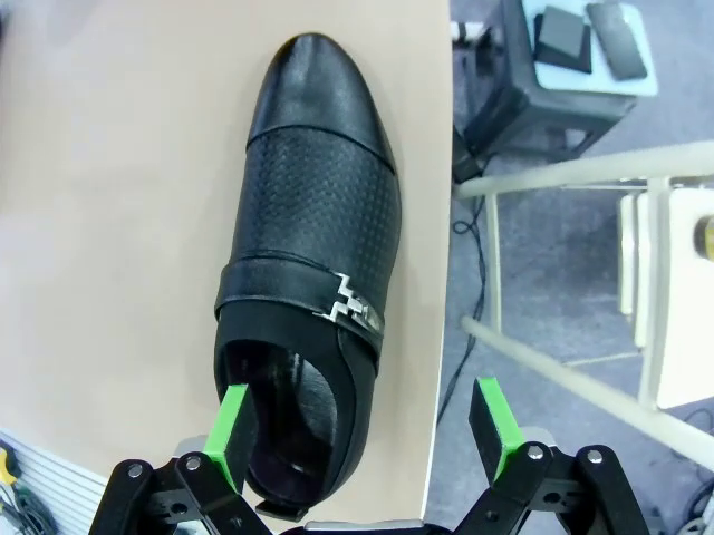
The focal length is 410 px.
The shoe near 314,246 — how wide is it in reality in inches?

Somewhere near 3.3 inches.

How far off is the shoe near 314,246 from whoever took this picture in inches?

The camera is 7.4 inches from the shoe near 314,246.

